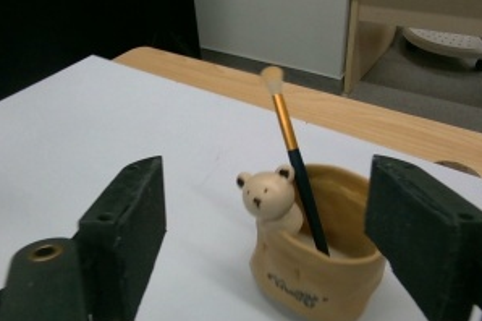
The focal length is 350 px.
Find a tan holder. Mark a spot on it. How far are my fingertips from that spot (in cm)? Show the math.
Where the fingertips would meet: pixel (263, 179), depth ≈ 11.2 cm
Tan holder: pixel (321, 284), depth ≈ 18.6 cm
Ahead = object depth − fingertip depth = 18.6 − 11.2 = 7.4 cm
Right of the fingertips ≈ 3.7 cm
Down from the fingertips ≈ 6.0 cm
Distance = √(ahead² + right² + down²) = √(7.4² + 3.7² + 6.0²) = 10.2 cm
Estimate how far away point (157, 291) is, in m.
0.250
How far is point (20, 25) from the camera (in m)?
1.085
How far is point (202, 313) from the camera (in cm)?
23.4
